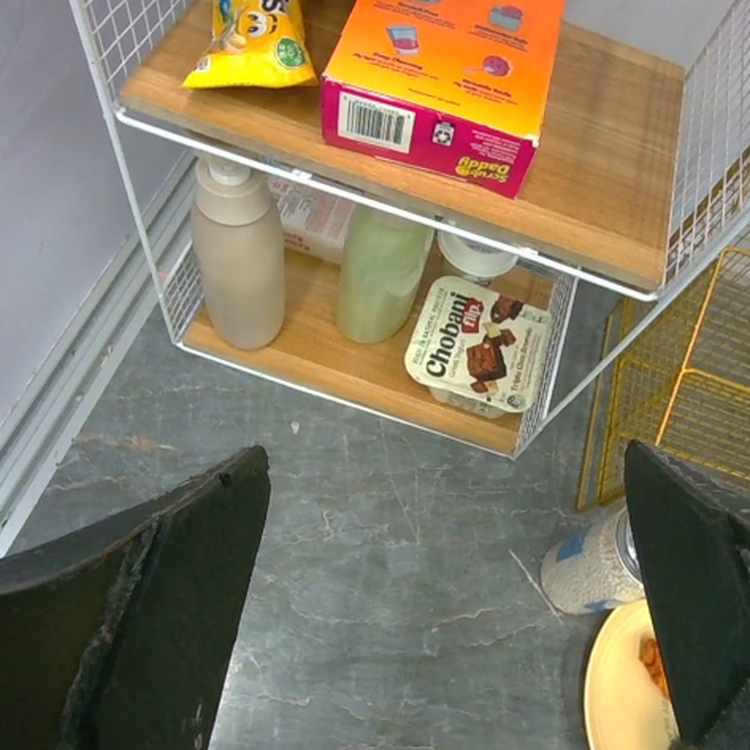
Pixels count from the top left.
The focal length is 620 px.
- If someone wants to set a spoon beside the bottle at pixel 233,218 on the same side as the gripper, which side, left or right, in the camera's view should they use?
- Right
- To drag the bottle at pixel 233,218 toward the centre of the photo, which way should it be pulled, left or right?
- Right
